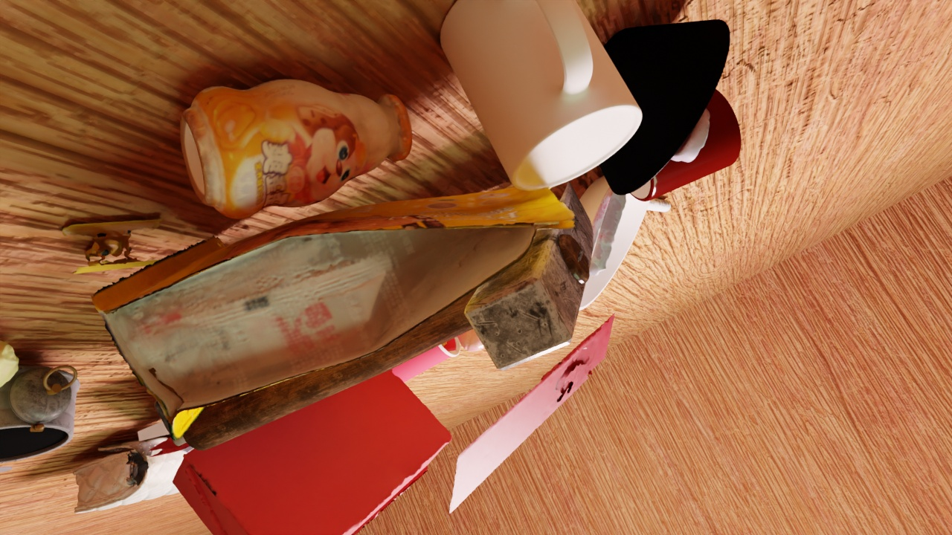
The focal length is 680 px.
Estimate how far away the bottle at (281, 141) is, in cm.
34.2
